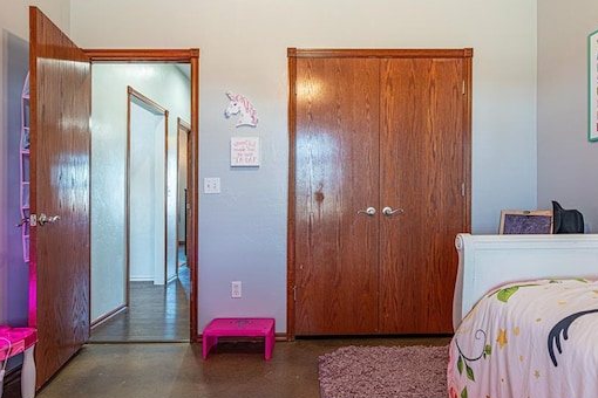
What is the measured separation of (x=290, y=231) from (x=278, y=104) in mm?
873

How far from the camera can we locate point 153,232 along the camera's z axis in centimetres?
468

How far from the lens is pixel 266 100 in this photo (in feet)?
9.51

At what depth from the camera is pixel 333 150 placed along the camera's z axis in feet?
9.64

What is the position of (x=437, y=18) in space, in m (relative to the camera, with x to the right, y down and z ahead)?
(0.96, -1.26, 2.99)

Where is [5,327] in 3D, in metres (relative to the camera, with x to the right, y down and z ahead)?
(-1.47, 0.64, 2.05)

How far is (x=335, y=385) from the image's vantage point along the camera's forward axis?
2.20 m

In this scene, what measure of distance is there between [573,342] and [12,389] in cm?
248

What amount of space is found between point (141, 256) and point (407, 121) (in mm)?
3372

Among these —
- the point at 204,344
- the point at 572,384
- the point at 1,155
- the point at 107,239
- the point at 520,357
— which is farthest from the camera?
the point at 107,239

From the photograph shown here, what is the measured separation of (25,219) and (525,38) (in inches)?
134

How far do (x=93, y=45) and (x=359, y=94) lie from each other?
187 centimetres

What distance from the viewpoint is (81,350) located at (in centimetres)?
269

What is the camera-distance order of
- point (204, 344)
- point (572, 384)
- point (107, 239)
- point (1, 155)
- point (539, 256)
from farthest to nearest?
point (107, 239) > point (204, 344) > point (1, 155) > point (539, 256) > point (572, 384)

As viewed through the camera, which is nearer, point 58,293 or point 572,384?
point 572,384

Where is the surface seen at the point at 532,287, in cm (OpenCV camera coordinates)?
(74, 28, 140)

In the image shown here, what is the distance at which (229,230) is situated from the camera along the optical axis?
2.90 m

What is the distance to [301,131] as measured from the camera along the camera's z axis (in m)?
2.93

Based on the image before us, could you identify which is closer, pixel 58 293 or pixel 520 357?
pixel 520 357

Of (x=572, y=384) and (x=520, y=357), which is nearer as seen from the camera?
(x=572, y=384)

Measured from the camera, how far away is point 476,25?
9.90 feet

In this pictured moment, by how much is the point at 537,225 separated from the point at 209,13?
2530mm

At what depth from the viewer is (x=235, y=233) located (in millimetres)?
2909
